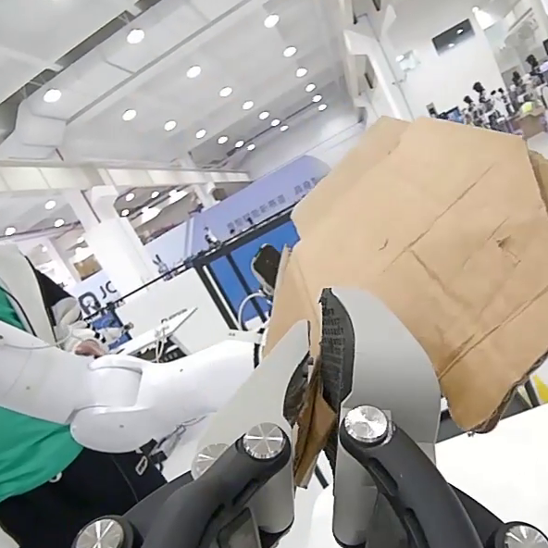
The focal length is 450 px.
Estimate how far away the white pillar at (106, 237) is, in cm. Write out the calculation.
Actual span ~ 54.9 cm
Opposite edges: (89, 246), (131, 226)
Span in pixels = sqrt((131 - 89)**2 + (246 - 226)**2) = 47 px
Distance = focal length * actual span / span in pixels = 450 * 54.9 / 47 = 525.6 cm
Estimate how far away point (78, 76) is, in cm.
442.7
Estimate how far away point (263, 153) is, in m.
5.790
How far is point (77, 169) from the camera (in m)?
5.399
